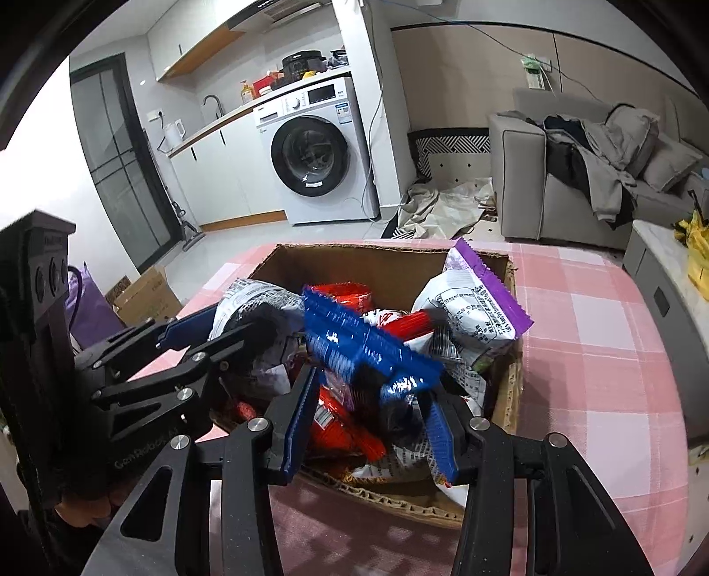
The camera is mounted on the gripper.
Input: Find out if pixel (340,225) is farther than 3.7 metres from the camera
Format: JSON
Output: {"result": false}
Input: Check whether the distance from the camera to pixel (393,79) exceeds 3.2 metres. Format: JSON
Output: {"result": false}
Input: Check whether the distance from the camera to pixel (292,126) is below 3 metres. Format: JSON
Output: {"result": true}
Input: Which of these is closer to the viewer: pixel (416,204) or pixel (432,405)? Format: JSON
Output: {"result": "pixel (432,405)"}
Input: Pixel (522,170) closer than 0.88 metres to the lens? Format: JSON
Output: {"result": false}
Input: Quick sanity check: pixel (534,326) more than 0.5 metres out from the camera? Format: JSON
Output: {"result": false}
